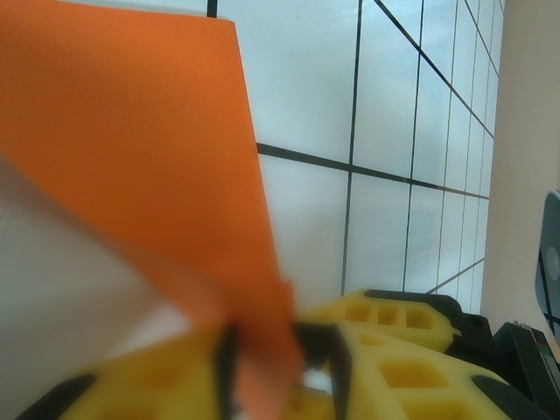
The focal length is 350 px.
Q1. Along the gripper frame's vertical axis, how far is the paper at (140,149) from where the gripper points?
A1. Relative to where the jaws point in the wrist view, the paper at (140,149) is 46 mm up.

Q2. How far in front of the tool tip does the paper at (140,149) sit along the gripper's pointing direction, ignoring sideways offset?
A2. Measured along the approach axis, the fingertips are short of the paper at (140,149) by 22 mm.

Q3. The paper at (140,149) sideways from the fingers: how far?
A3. To line the gripper up with the paper at (140,149), it needs to move 39 mm left.

